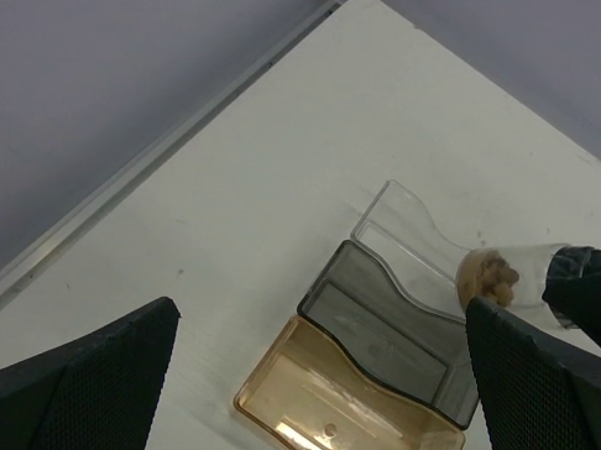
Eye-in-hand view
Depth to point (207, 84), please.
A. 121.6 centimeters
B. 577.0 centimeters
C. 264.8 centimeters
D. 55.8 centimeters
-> D
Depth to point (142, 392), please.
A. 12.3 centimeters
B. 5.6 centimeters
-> A
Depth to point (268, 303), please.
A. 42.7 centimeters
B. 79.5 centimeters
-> A
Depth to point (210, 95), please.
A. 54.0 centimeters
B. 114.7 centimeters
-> A
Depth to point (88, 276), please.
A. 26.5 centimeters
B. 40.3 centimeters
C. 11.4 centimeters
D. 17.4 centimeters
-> B
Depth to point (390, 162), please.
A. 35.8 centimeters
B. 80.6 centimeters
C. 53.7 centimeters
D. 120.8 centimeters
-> C
